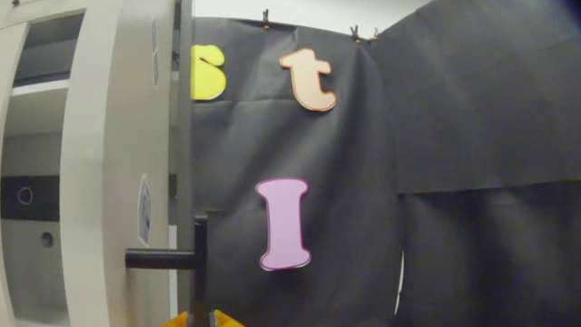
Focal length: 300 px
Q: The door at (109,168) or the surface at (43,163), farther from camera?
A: the surface at (43,163)
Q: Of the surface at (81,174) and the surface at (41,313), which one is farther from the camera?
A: the surface at (41,313)
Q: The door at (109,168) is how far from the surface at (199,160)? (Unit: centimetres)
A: 82.0 centimeters
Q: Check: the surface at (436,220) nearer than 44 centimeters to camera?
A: no
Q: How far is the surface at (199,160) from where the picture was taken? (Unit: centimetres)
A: 87.7 centimeters
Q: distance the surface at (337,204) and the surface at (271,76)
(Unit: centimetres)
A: 53.9 centimeters
